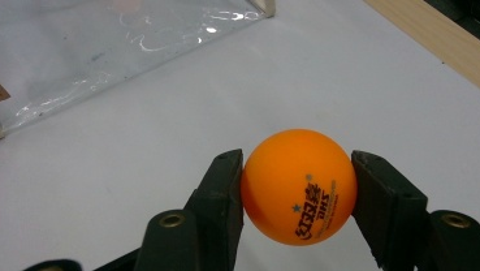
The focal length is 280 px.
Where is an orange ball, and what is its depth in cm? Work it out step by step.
Location: (298, 184)
Endpoints: (298, 129), (298, 244)
Size in the image = 244 - 129 = 115 px
True size: about 3.1 cm
Distance = focal length * true size / size in the image = 280 * 3.1 / 115 = 7.5 cm
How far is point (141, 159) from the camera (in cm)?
19.6
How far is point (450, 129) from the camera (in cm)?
23.3
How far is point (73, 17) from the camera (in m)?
0.251
